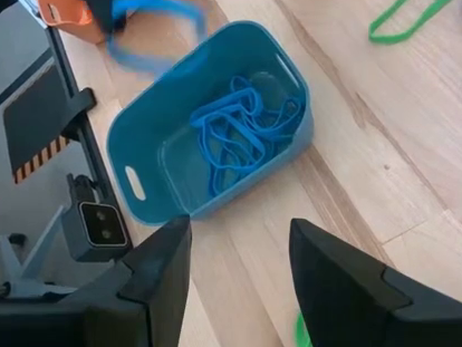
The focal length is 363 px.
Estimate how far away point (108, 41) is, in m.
0.416
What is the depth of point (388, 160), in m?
0.248
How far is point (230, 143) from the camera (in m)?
0.298
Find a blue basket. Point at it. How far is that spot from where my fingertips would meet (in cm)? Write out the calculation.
Where the fingertips would meet: at (243, 230), depth ≈ 10.9 cm
Blue basket: at (208, 122), depth ≈ 30.1 cm
Forward = object depth - fingertip depth = 30.1 - 10.9 = 19.2 cm
Right of the fingertips ≈ -1.1 cm
Down from the fingertips ≈ -5.7 cm
Straight-line distance = sqrt(forward^2 + right^2 + down^2) = sqrt(19.2^2 + (-1.1)^2 + (-5.7)^2) = 20.1 cm
